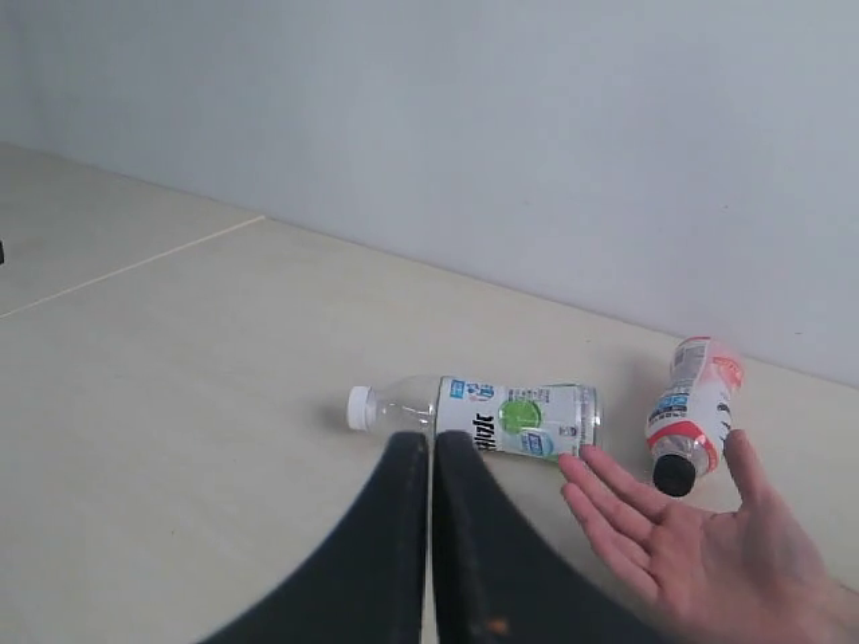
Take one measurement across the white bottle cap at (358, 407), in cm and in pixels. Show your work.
Real size ≈ 3.9 cm
Edge pixels: (357, 430), (359, 387)
Apparent size = √((359 - 357)² + (430 - 387)²) = 43 px
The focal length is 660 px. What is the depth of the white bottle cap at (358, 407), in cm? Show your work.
Distance = focal length × real size / apparent size = 660 × 3.9 / 43 = 59.9 cm
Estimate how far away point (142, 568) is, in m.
0.51
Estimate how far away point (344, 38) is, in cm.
89.4
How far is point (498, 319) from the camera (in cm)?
83.9
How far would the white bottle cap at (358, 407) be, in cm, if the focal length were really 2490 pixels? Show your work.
Distance = focal length × real size / apparent size = 2490 × 3.9 / 43 = 225.8 cm
